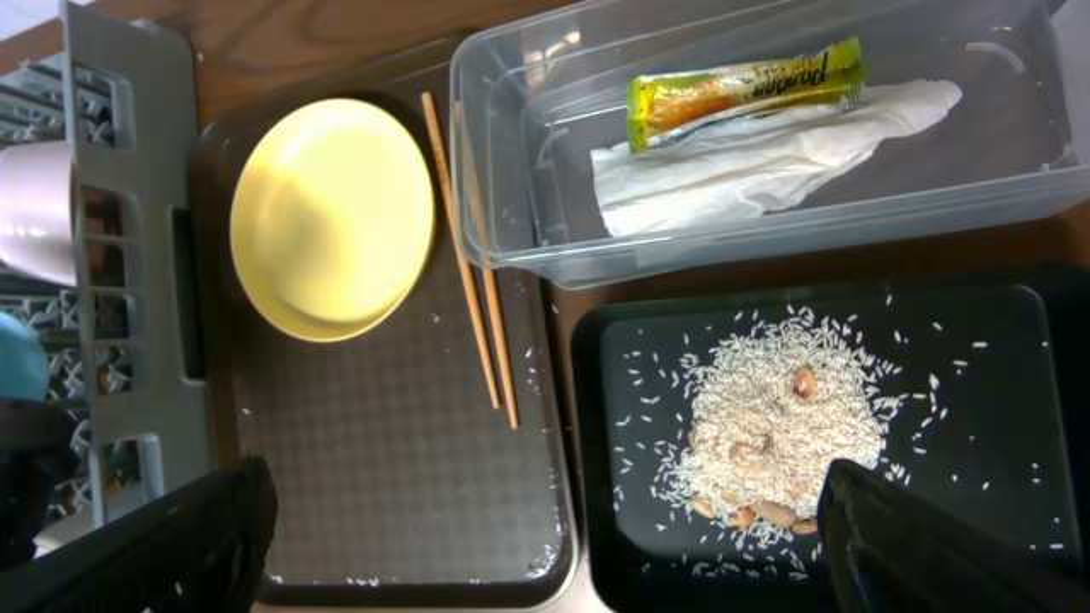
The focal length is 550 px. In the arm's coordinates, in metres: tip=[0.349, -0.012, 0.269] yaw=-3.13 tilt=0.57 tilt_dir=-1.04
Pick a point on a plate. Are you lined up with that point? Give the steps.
Plate: at (334, 206)
Going straight down, the gripper lands at: (671, 383)
Error right in the image ~ -0.258 m
Error up in the image ~ 0.132 m
Image right, in the arm's axes = (cos(yaw), sin(yaw)) = (cos(-3.13), sin(-3.13)) = (-1.000, -0.012)
Image up, in the arm's axes = (-sin(yaw), cos(yaw)) = (0.012, -1.000)
Move = error right * image right + error up * image up = -0.258 * (-1.000, -0.012) + 0.132 * (0.012, -1.000) = (0.260, -0.129) m
New position = tip + move = (0.349, -0.012) + (0.260, -0.129) = (0.609, -0.141) m
Distance to move = sqrt(0.260**2 + (-0.129)**2) = 0.290 m
Lined up (within 0.02 m)? 0.290 >= 0.02, so no
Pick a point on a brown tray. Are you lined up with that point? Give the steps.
Brown tray: at (426, 494)
Going straight down, the gripper lands at: (671, 383)
Error right in the image ~ -0.176 m
Error up in the image ~ -0.087 m
Image right, in the arm's axes = (cos(yaw), sin(yaw)) = (cos(-3.13), sin(-3.13)) = (-1.000, -0.012)
Image up, in the arm's axes = (-sin(yaw), cos(yaw)) = (0.012, -1.000)
Move = error right * image right + error up * image up = -0.176 * (-1.000, -0.012) + (-0.087) * (0.012, -1.000) = (0.175, 0.089) m
New position = tip + move = (0.349, -0.012) + (0.175, 0.089) = (0.524, 0.077) m
Distance to move = sqrt(0.175**2 + 0.089**2) = 0.196 m
Lined up (within 0.02 m)? 0.196 >= 0.02, so no
